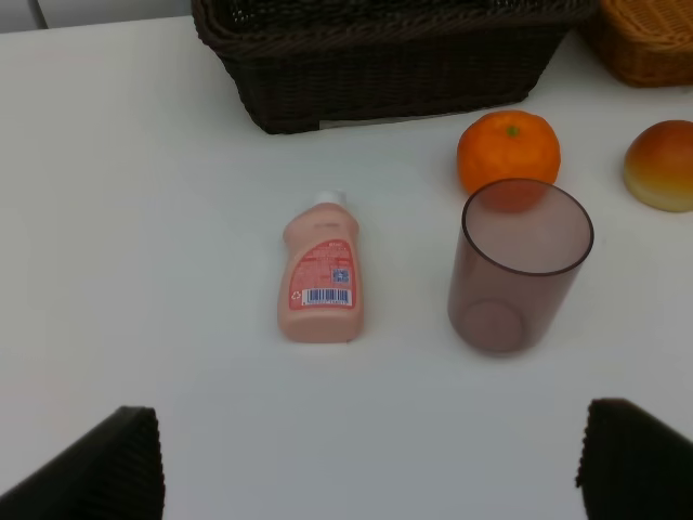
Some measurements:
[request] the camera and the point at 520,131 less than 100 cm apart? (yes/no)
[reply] Yes.
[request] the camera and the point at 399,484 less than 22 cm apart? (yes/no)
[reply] No.
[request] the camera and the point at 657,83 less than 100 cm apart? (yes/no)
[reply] Yes.
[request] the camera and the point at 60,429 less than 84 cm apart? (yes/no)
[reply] Yes.
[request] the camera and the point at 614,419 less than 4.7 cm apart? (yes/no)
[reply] No.
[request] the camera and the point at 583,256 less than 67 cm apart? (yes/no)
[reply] Yes.
